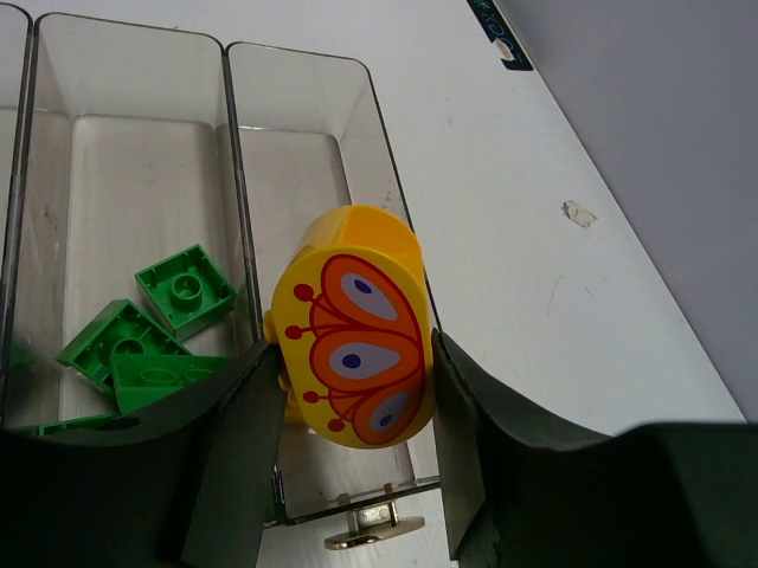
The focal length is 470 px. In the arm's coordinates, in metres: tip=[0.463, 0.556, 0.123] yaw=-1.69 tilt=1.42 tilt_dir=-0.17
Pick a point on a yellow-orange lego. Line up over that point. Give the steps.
Yellow-orange lego: pixel (348, 316)
Where the gripper would land: (359, 342)
Gap right in the image ≈ -0.013 m
Gap up in the image ≈ -0.008 m, ignoring height (the point only appears above the landing spot because of the viewpoint)
Image right, in the arm's axes = (cos(yaw), sin(yaw)) = (cos(-1.69), sin(-1.69)) = (-0.119, -0.993)
Image up, in the arm's axes = (-sin(yaw), cos(yaw)) = (0.993, -0.119)
Move = gap right × image right + gap up × image up = -0.013 × (-0.119, -0.993) + (-0.008) × (0.993, -0.119) = (-0.006, 0.014) m
Goal = tip + move = (0.463, 0.556) + (-0.006, 0.014) = (0.457, 0.570) m
Length of the move = √((-0.006)² + 0.014²) = 0.015 m
Lined up to begin with (within 0.02 m)? 0.015 < 0.02, so yes
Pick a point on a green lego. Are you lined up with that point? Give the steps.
Green lego: pixel (185, 289)
Where the gripper would land: (359, 342)
Gap right in the image ≈ -0.062 m
Gap up in the image ≈ 0.048 m
Image right, in the arm's axes = (cos(yaw), sin(yaw)) = (cos(-1.69), sin(-1.69)) = (-0.119, -0.993)
Image up, in the arm's axes = (-sin(yaw), cos(yaw)) = (0.993, -0.119)
Move = gap right × image right + gap up × image up = -0.062 × (-0.119, -0.993) + 0.048 × (0.993, -0.119) = (0.055, 0.056) m
Goal = tip + move = (0.463, 0.556) + (0.055, 0.056) = (0.518, 0.612) m
Length of the move = √(0.055² + 0.056²) = 0.078 m
Lined up (within 0.02 m)? 0.078 ≥ 0.02, so no
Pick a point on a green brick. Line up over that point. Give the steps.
Green brick: pixel (146, 379)
Where the gripper would land: (359, 342)
Gap right in the image ≈ -0.066 m
Gap up in the image ≈ -0.002 m
Image right, in the arm's axes = (cos(yaw), sin(yaw)) = (cos(-1.69), sin(-1.69)) = (-0.119, -0.993)
Image up, in the arm's axes = (-sin(yaw), cos(yaw)) = (0.993, -0.119)
Move = gap right × image right + gap up × image up = -0.066 × (-0.119, -0.993) + (-0.002) × (0.993, -0.119) = (0.006, 0.066) m
Goal = tip + move = (0.463, 0.556) + (0.006, 0.066) = (0.469, 0.622) m
Length of the move = √(0.006² + 0.066²) = 0.066 m
Lined up to begin with (within 0.02 m)? 0.066 ≥ 0.02, so no
